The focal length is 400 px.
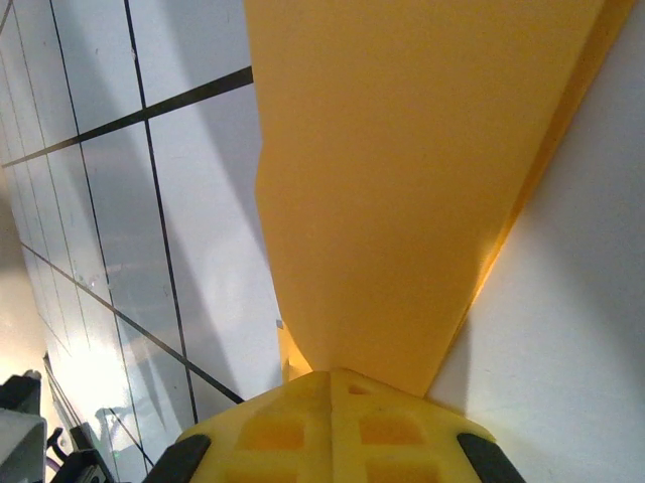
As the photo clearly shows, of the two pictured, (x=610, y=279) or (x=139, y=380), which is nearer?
(x=610, y=279)

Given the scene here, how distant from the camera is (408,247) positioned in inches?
2.68

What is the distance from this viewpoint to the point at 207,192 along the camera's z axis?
4.81 inches

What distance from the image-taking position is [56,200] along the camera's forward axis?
0.973 feet

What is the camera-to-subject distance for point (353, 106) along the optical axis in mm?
69

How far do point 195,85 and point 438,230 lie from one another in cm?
8.7

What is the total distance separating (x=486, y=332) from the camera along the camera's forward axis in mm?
64

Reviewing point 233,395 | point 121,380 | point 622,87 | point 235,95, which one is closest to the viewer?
point 622,87

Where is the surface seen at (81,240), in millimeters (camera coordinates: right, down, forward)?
(-160, -3, 263)

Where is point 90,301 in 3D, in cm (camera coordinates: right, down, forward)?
(-16.6, 4.0, 28.2)

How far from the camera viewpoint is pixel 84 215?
0.24 meters

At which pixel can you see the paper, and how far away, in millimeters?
(403, 180), 65 millimeters

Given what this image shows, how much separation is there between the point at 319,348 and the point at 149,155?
104mm

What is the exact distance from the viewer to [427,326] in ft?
0.23

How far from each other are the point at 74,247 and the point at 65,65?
0.433ft

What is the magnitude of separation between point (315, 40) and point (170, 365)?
0.16m

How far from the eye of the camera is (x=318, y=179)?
0.08 metres

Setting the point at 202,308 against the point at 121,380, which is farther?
the point at 121,380
